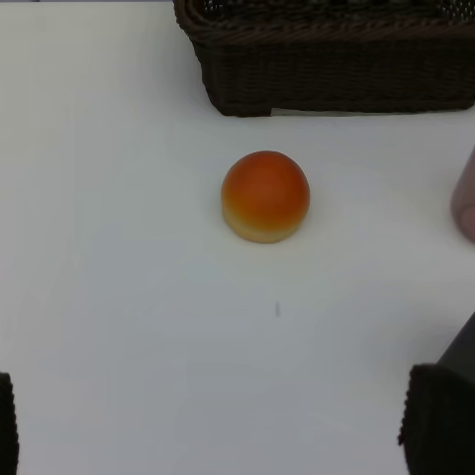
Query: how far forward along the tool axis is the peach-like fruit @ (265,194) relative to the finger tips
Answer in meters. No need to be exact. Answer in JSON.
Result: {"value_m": 0.30}
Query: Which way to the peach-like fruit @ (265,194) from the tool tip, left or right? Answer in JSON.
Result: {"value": "right"}
